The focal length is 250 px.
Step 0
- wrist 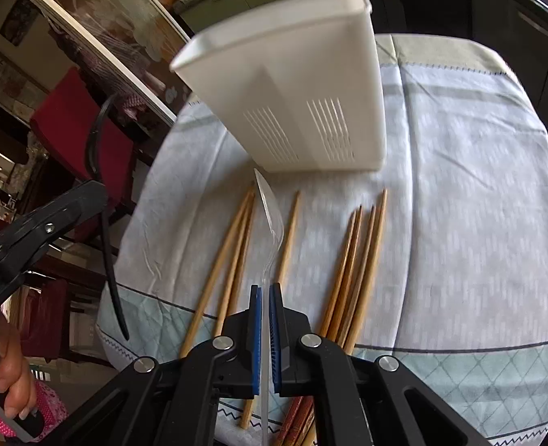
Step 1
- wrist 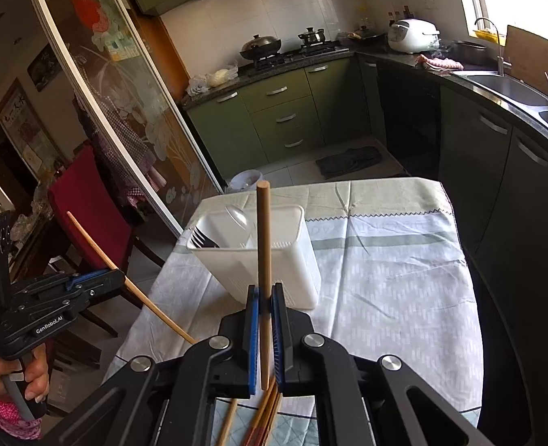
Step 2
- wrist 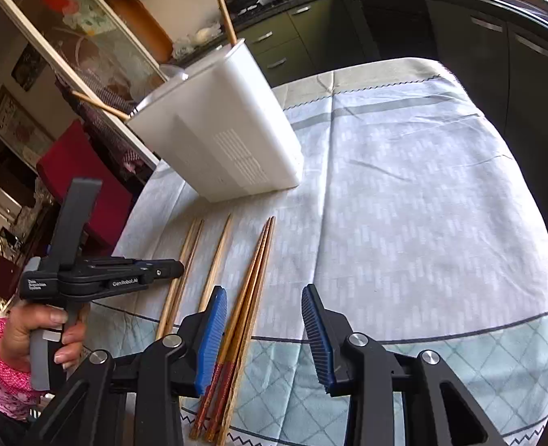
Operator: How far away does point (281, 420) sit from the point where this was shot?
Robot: The depth is 143mm.
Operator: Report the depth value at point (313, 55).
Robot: Roughly 1450mm.
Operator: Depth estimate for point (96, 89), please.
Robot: Close to 718mm.
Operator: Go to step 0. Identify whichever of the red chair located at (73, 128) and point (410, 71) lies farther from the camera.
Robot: The red chair located at (73, 128), it's more distant.
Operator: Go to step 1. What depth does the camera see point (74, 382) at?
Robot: Approximately 1087mm.
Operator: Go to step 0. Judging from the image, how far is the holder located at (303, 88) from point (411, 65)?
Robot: Approximately 244mm.
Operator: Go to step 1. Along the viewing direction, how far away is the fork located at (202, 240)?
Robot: It's about 322mm away.
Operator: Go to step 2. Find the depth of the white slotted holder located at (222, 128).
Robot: The depth is 212mm.
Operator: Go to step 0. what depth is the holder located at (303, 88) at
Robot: 150mm from the camera.
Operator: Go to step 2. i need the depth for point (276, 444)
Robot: That's 131mm.
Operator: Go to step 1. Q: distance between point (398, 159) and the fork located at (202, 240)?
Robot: roughly 1583mm
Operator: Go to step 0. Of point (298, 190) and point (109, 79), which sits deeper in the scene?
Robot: Point (109, 79), I'd say.
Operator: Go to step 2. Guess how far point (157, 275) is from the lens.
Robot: It's about 238mm away.
